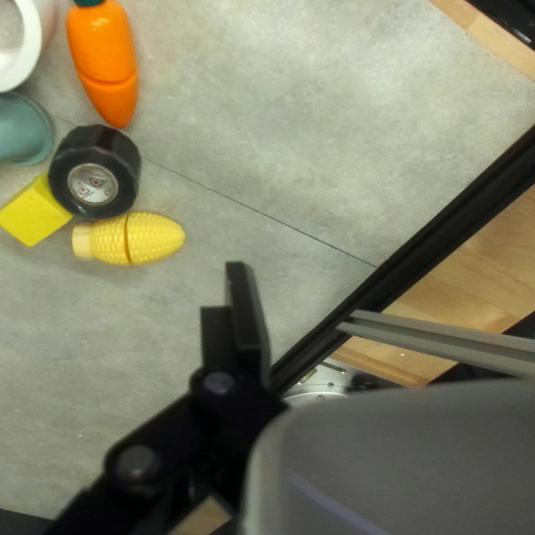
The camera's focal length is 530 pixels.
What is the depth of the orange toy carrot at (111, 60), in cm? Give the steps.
Physical size ≈ 3.3 cm
Edge pixels: (75, 68), (135, 56)
Apparent size = √((135 − 75)² + (68 − 56)²) = 61 px
Distance from the camera = focal length × physical size ÷ apparent size = 530 × 3.3 ÷ 61 = 28.7 cm
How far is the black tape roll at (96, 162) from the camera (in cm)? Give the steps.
Physical size ≈ 6.1 cm
Edge pixels: (81, 216), (111, 127)
Apparent size = √((111 − 81)² + (216 − 127)²) = 94 px
Distance from the camera = focal length × physical size ÷ apparent size = 530 × 6.1 ÷ 94 = 34.4 cm
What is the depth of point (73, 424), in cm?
60.6
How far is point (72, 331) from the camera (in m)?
0.491
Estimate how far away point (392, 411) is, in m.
0.078
